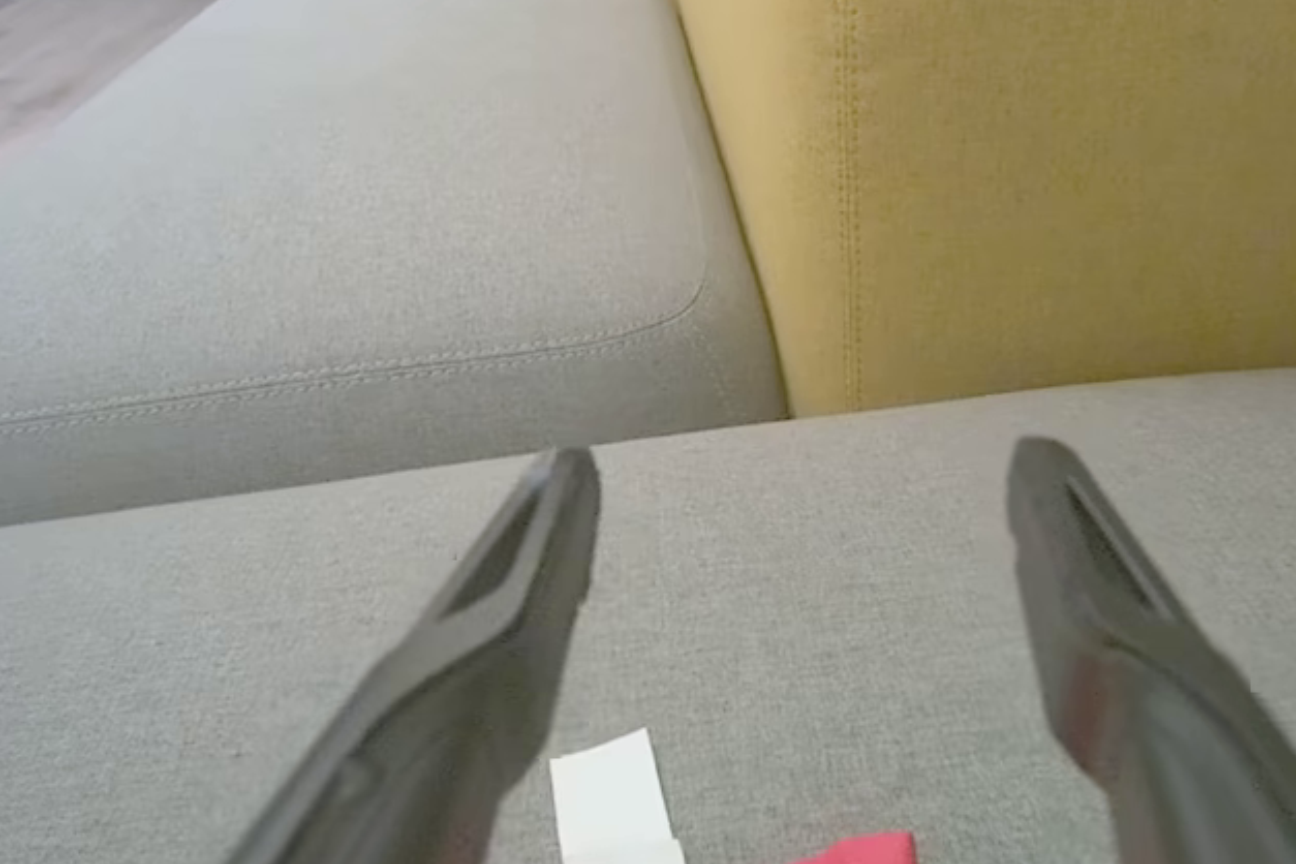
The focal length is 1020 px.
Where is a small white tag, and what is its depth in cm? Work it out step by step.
Location: (616, 846)
Edge pixels: (562, 841), (668, 830)
Apparent span = sqrt((668 - 562)**2 + (841 - 830)**2) = 107 px
True span ~ 2.5 cm
Depth = focal length * true span / apparent span = 1020 * 2.5 / 107 = 23.8 cm
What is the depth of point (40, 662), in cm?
29.8
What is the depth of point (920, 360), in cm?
50.4
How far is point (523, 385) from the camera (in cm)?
52.7
